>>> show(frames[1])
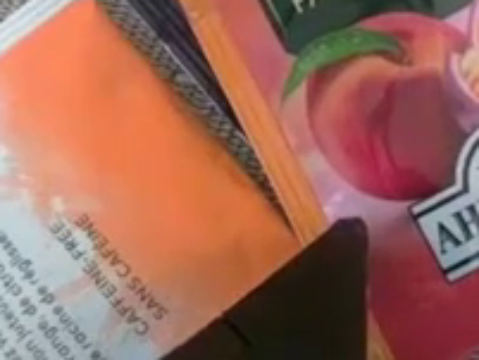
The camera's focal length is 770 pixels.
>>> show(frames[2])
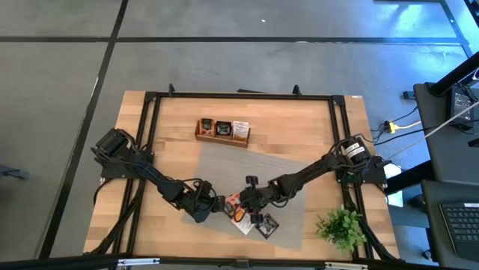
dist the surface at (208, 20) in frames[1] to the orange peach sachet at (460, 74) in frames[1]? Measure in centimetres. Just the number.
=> 4
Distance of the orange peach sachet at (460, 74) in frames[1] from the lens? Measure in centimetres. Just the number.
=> 11
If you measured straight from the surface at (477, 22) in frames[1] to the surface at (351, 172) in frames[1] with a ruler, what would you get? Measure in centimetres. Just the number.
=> 3
